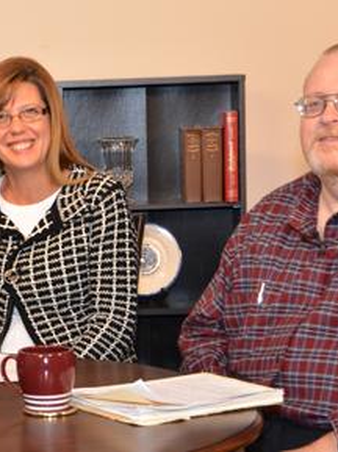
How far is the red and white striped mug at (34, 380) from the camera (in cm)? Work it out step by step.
Edge pixels: (0, 369), (76, 369)
Physical span ≈ 12.4 cm
Span in pixels = 76 − 0 = 76 px
Focal length ≈ 1330 px
Depth = focal length × physical span / span in pixels = 1330 × 12.4 / 76 = 217.0 cm
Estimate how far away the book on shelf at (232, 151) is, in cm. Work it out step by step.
Edge pixels: (230, 111), (231, 203)
Physical span ≈ 30.7 cm
Span in pixels = √((231 − 230)² + (203 − 111)²) = 92 px
Depth = focal length × physical span / span in pixels = 1330 × 30.7 / 92 = 443.8 cm
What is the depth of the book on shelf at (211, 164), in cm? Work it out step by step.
Edge pixels: (211, 126), (214, 202)
Physical span ≈ 25.4 cm
Span in pixels = √((214 − 211)² + (202 − 126)²) = 76 px
Depth = focal length × physical span / span in pixels = 1330 × 25.4 / 76 = 444.5 cm
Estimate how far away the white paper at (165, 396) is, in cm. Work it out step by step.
Edge pixels: (84, 411), (279, 388)
Physical span ≈ 33.2 cm
Span in pixels = √((279 − 84)² + (411 − 388)²) = 196 px
Depth = focal length × physical span / span in pixels = 1330 × 33.2 / 196 = 225.3 cm
